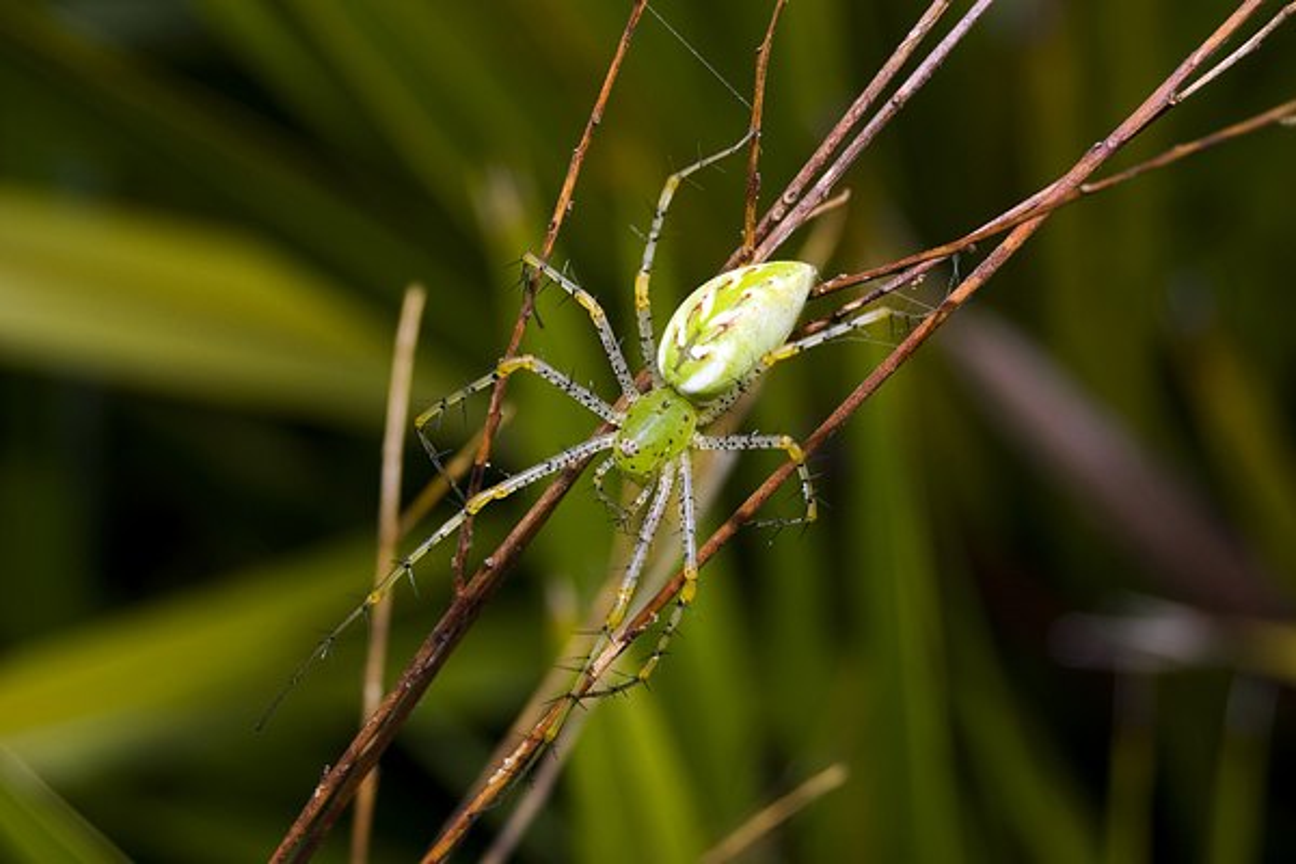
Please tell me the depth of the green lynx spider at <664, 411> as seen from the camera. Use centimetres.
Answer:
It's about 17.8 centimetres away.
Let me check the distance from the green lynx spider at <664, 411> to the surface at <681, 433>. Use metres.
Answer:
About 0.002 metres apart.
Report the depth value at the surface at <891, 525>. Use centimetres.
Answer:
Close to 19.8 centimetres.
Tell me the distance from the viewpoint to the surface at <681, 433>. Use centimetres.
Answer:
That's 17.9 centimetres.
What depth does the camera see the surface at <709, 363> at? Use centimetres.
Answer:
17.0 centimetres or so.
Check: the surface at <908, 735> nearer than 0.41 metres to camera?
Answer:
yes
